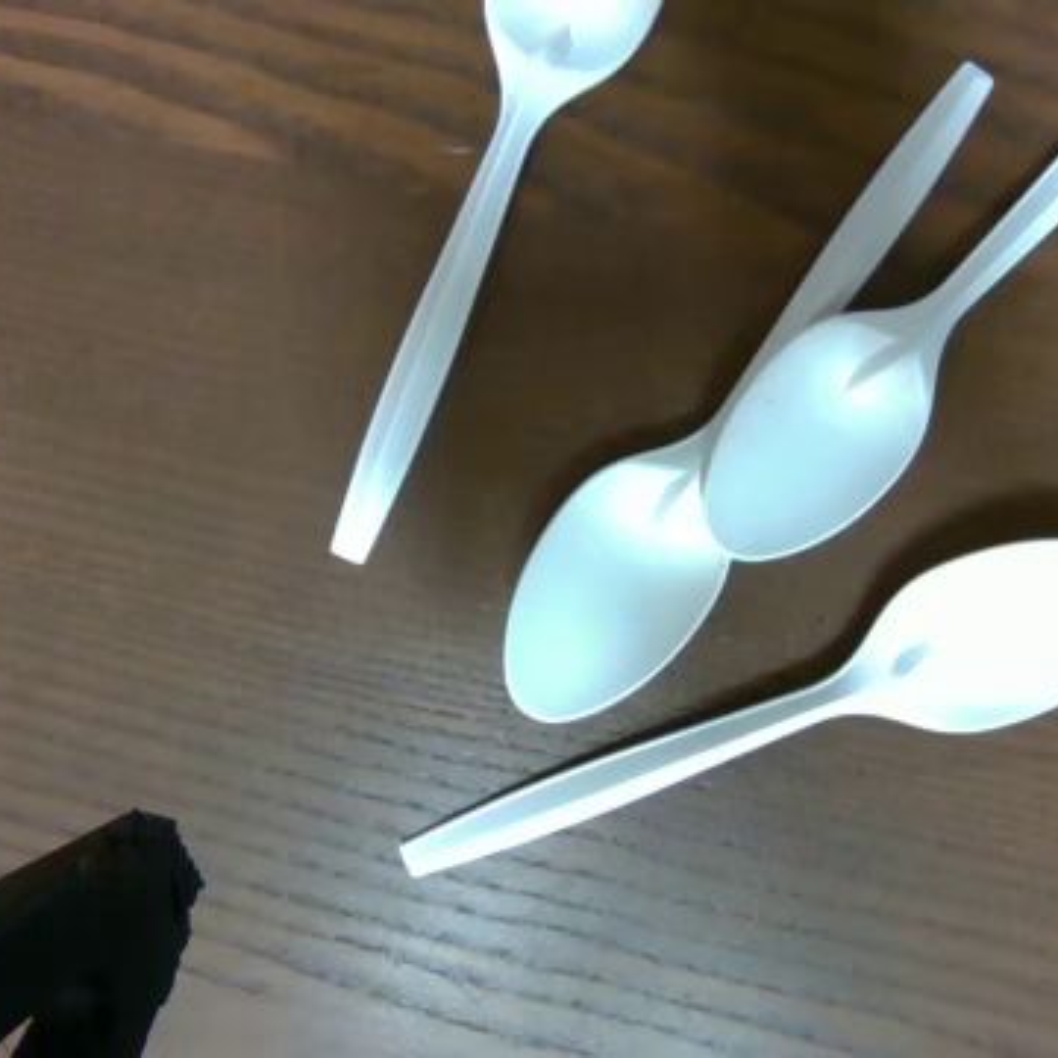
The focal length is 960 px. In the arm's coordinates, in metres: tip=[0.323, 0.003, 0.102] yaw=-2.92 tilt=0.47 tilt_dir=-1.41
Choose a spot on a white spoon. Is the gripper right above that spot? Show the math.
White spoon: pixel (1000, 636)
Spot straight below the gripper: (604, 705)
Error right in the picture ≈ 0.081 m
Error up in the picture ≈ 0.015 m
Picture right, in the arm's axes = (cos(yaw), sin(yaw)) = (cos(-2.92), sin(-2.92)) = (-0.976, -0.220)
Picture up, in the arm's axes = (-sin(yaw), cos(yaw)) = (0.220, -0.976)
Move = error right × picture right + error up × picture up = 0.081 × (-0.976, -0.220) + 0.015 × (0.220, -0.976) = (-0.076, -0.032) m
Goal = tip + move = (0.323, 0.003) + (-0.076, -0.032) = (0.247, -0.029) m
Distance to move = √((-0.076)² + (-0.032)²) = 0.082 m
Lined up (within 0.02 m)? 0.082 ≥ 0.02, so no
